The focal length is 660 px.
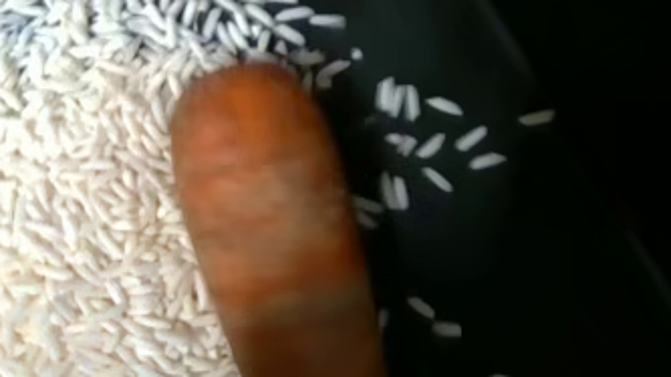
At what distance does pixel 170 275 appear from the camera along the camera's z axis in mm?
118

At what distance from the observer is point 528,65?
0.125 metres

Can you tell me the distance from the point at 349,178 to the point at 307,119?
19 millimetres

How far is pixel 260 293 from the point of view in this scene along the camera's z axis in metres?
0.103

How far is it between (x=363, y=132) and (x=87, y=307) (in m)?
0.061

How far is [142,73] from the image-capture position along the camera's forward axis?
11.9 centimetres

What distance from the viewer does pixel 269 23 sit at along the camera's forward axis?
0.399 feet

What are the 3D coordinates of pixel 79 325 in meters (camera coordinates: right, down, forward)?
(-0.047, 0.025, 0.118)

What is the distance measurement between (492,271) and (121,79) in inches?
3.06

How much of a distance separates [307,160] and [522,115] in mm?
46

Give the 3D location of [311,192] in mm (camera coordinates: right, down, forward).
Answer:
(-4, 1, 104)

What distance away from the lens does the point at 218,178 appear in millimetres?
103

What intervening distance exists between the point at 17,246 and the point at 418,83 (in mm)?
81

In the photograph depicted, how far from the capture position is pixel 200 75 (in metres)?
0.111

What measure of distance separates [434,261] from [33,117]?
0.079 m

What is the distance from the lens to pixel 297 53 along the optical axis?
0.122 m

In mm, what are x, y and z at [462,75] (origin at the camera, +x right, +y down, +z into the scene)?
(24, -21, 125)

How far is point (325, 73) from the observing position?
0.402ft

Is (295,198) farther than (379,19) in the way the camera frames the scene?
No
